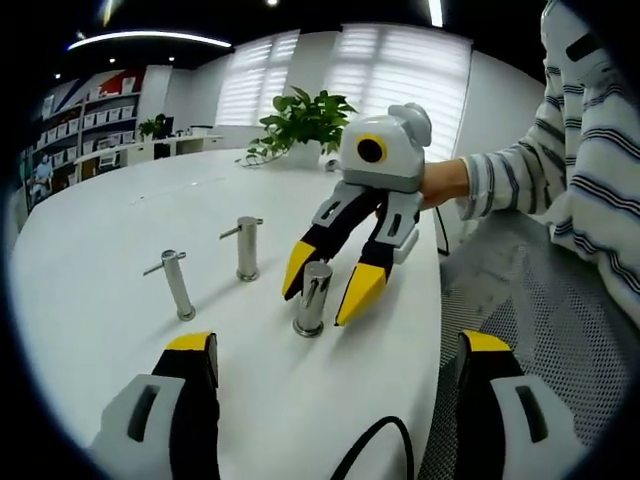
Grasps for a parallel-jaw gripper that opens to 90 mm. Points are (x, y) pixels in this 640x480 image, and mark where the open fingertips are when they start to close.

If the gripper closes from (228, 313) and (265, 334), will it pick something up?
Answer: No

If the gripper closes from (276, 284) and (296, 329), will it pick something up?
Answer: No

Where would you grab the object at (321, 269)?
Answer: [[300, 280], [326, 321]]

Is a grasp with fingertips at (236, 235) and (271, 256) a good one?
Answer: Yes

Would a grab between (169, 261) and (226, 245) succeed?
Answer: No

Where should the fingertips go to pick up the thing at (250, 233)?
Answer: [[230, 239], [264, 256]]

